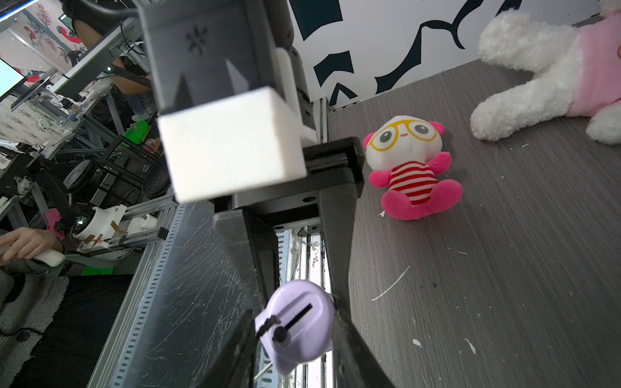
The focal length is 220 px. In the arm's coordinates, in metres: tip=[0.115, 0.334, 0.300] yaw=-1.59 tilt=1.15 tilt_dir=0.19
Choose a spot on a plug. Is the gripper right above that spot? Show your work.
Plug: pixel (278, 333)
Spot straight below the gripper: (310, 324)
Gap right in the image ≈ -0.014 m
Gap up in the image ≈ -0.003 m
Image right, in the arm's axes = (cos(yaw), sin(yaw)) = (cos(-1.59), sin(-1.59)) = (-0.019, -1.000)
Image up, in the arm's axes = (-sin(yaw), cos(yaw)) = (1.000, -0.019)
Move = gap right * image right + gap up * image up = -0.014 * (-0.019, -1.000) + (-0.003) * (1.000, -0.019) = (-0.003, 0.014) m
New position = tip + move = (0.115, 0.334) + (-0.003, 0.014) = (0.112, 0.348) m
Distance to move = sqrt((-0.003)^2 + 0.014^2) = 0.014 m
Lined up (within 0.02 m)? 0.014 < 0.02, so yes
